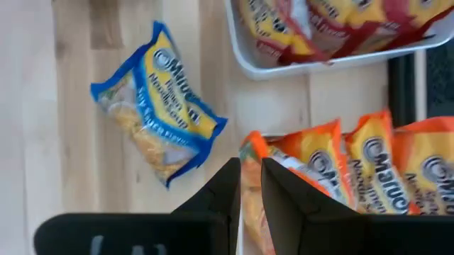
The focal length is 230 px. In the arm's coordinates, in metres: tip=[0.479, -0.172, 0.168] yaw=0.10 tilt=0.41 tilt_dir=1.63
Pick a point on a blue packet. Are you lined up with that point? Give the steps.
Blue packet: pixel (157, 99)
Going straight down, the gripper lands at: (235, 151)
Error right in the picture ≈ -0.080 m
Error up in the picture ≈ 0.054 m
Picture right, in the arm's axes = (cos(yaw), sin(yaw)) = (cos(0.10), sin(0.10)) = (0.995, 0.100)
Picture up, in the arm's axes = (-sin(yaw), cos(yaw)) = (-0.100, 0.995)
Move = error right × picture right + error up × picture up = -0.080 × (0.995, 0.100) + 0.054 × (-0.100, 0.995) = (-0.085, 0.046) m
Goal = tip + move = (0.479, -0.172) + (-0.085, 0.046) = (0.394, -0.126) m
Distance to move = √((-0.085)² + 0.046²) = 0.097 m
Lined up (within 0.02 m)? 0.097 ≥ 0.02, so no
